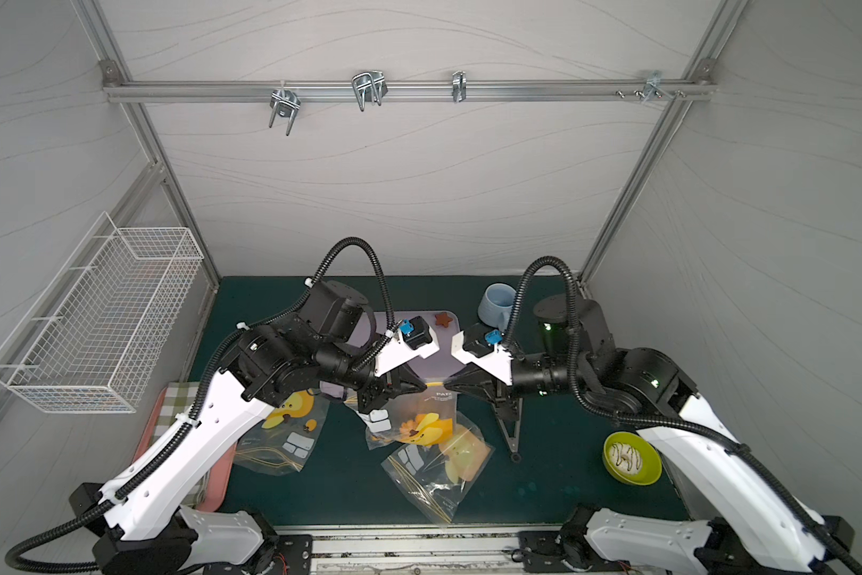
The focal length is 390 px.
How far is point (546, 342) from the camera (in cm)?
46.5
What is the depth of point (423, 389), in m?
0.589
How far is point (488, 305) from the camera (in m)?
1.084
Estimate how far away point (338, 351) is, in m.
0.501
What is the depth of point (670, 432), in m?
0.400
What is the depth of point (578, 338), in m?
0.439
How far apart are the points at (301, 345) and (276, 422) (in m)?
0.533
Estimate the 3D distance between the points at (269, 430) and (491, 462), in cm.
50.9
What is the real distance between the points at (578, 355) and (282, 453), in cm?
65.3
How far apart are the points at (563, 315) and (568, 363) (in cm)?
5.6
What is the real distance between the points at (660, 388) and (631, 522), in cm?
30.7
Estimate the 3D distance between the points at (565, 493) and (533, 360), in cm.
49.6
